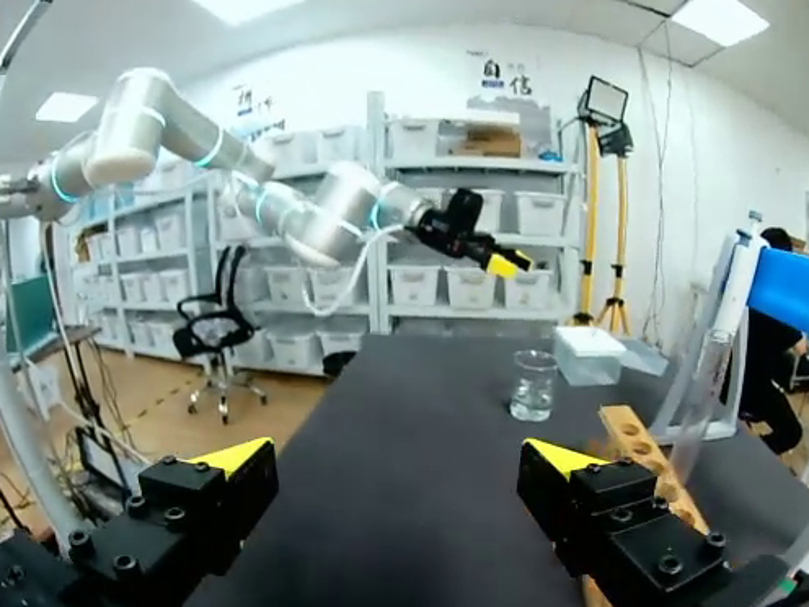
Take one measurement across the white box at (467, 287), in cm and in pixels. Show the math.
Real size ≈ 25.0 cm
Edge pixels: (449, 287), (495, 287)
Size in the image = 495 - 449 = 46 px
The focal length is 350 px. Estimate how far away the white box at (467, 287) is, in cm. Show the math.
Distance = focal length × real size / size in the image = 350 × 25.0 / 46 = 190.2 cm
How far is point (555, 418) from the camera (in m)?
0.435
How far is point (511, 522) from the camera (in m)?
0.268
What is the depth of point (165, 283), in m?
2.250
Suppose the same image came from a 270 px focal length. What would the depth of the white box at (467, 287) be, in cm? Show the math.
Distance = focal length × real size / size in the image = 270 × 25.0 / 46 = 146.7 cm
